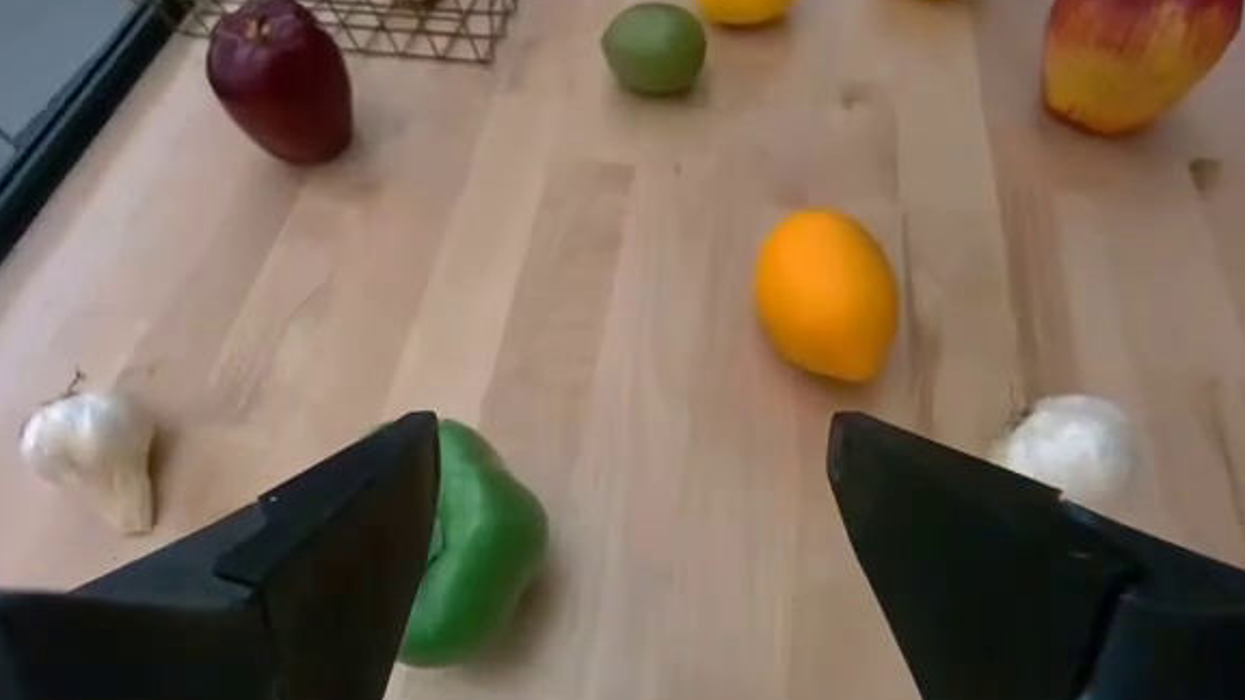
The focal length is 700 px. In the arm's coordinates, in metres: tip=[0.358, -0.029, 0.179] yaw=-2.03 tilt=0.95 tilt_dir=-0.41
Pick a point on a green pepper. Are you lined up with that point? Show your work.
Green pepper: pixel (470, 554)
Going straight down, the gripper lands at: (636, 659)
Gap right in the picture ≈ -0.050 m
Gap up in the picture ≈ 0.019 m
Picture right, in the arm's axes = (cos(yaw), sin(yaw)) = (cos(-2.03), sin(-2.03)) = (-0.443, -0.896)
Picture up, in the arm's axes = (-sin(yaw), cos(yaw)) = (0.896, -0.443)
Move = gap right × picture right + gap up × picture up = -0.050 × (-0.443, -0.896) + 0.019 × (0.896, -0.443) = (0.039, 0.036) m
New position = tip + move = (0.358, -0.029) + (0.039, 0.036) = (0.397, 0.007) m
Length of the move = √(0.039² + 0.036²) = 0.053 m
Lined up (within 0.02 m)? 0.053 ≥ 0.02, so no
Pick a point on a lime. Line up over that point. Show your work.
Lime: pixel (653, 46)
Going straight down, the gripper lands at: (636, 659)
Gap right in the picture ≈ 0.026 m
Gap up in the picture ≈ 0.304 m
Picture right, in the arm's axes = (cos(yaw), sin(yaw)) = (cos(-2.03), sin(-2.03)) = (-0.443, -0.896)
Picture up, in the arm's axes = (-sin(yaw), cos(yaw)) = (0.896, -0.443)
Move = gap right × picture right + gap up × picture up = 0.026 × (-0.443, -0.896) + 0.304 × (0.896, -0.443) = (0.261, -0.158) m
New position = tip + move = (0.358, -0.029) + (0.261, -0.158) = (0.619, -0.187) m
Length of the move = √(0.261² + (-0.158)²) = 0.305 m
Lined up to begin with (within 0.02 m)? 0.305 ≥ 0.02, so no
